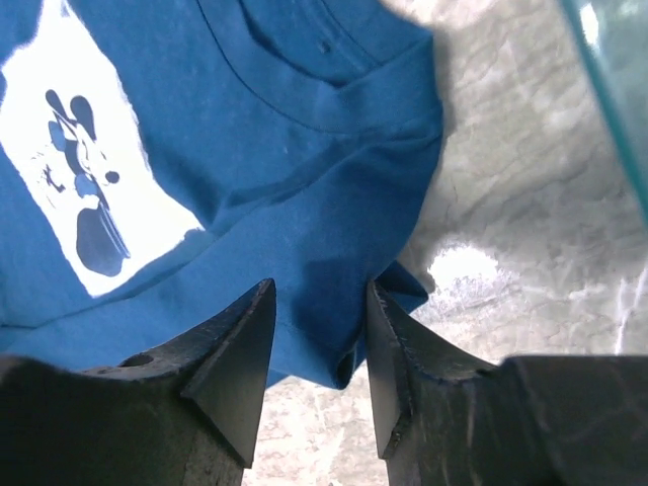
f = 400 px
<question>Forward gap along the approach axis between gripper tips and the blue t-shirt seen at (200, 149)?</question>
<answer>4.1 in ahead.</answer>
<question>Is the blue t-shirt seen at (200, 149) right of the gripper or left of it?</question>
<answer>Confirmed: left.</answer>
